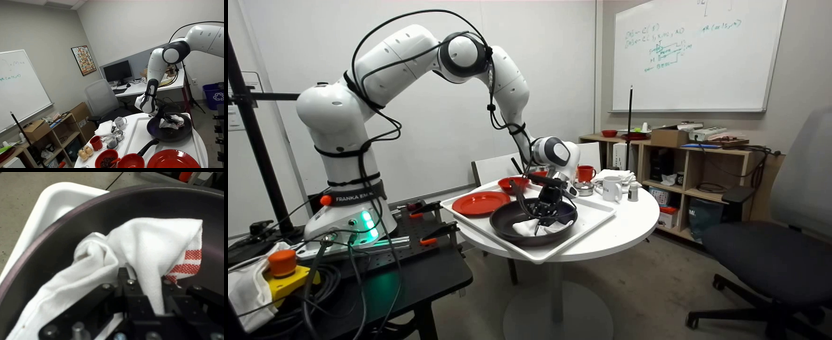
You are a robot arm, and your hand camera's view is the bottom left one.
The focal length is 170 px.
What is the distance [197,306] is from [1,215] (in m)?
1.280

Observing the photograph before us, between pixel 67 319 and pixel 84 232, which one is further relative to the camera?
pixel 84 232

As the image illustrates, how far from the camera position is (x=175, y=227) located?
0.150 m

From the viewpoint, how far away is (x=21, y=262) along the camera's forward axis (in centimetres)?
12.3

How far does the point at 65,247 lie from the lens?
15.6 cm

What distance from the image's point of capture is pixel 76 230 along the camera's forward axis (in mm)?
156

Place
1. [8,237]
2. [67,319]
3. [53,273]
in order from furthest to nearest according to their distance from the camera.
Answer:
[8,237] → [53,273] → [67,319]

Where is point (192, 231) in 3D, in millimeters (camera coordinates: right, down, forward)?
(69, -21, 148)

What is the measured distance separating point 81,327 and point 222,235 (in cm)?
18.5

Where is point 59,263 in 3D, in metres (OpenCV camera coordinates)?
(-0.050, 0.007, 0.160)

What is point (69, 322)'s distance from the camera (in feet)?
0.282

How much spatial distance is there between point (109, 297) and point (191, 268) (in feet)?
0.306

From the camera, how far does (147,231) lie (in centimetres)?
15.1

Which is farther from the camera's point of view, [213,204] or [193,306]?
[213,204]

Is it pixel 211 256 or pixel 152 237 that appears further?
pixel 211 256

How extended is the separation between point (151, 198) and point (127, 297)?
0.107 meters

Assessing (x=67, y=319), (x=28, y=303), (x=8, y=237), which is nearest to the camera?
(x=67, y=319)

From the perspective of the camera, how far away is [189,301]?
0.335 feet

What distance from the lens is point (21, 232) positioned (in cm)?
105.6

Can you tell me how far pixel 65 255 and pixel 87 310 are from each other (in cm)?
7.9

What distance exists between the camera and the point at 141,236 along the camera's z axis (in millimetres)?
148

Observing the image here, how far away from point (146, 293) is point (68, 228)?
84 mm

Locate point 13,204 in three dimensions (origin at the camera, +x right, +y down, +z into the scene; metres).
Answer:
(-0.660, -0.344, 1.130)
